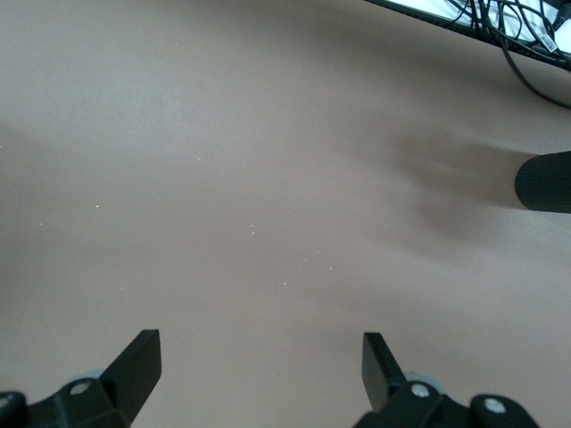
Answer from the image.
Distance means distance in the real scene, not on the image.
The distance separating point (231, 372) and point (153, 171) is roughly 37.4 cm.
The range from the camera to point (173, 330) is 60.1 cm.
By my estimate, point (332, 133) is 57.8 cm from the camera.
